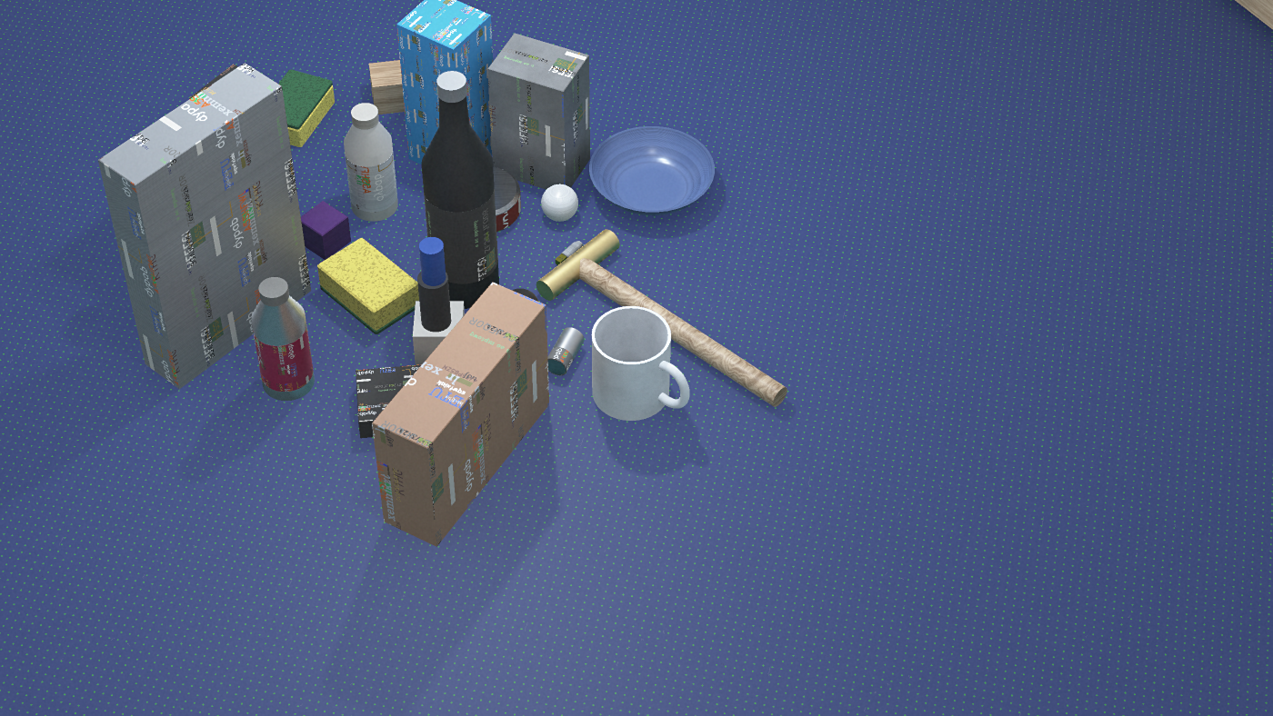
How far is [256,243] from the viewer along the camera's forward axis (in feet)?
7.801

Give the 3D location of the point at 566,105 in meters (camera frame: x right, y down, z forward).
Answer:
(-0.078, -0.284, 2.514)

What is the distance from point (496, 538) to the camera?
2.271 metres

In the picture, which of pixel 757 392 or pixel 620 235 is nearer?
pixel 757 392

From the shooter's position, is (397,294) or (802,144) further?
(802,144)

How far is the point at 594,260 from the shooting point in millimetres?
2512

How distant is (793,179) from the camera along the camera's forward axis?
2631 millimetres

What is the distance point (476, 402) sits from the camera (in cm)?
221.2

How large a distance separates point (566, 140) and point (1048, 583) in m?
0.753

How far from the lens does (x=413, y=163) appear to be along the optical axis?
2.644m

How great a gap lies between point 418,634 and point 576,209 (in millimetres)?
597

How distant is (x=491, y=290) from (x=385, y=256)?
24.1 centimetres

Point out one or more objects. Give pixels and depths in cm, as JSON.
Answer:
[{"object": "box", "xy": [539, 112], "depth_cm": 252.8}, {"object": "bottle", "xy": [461, 195], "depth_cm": 235.7}]

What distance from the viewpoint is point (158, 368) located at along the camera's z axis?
2407 mm

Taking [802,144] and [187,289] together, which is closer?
[187,289]

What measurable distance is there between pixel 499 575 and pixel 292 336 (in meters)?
0.338

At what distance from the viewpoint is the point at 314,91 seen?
2675mm

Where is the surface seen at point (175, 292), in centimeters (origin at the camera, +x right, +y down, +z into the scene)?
(-47.8, -6.8, 231.0)
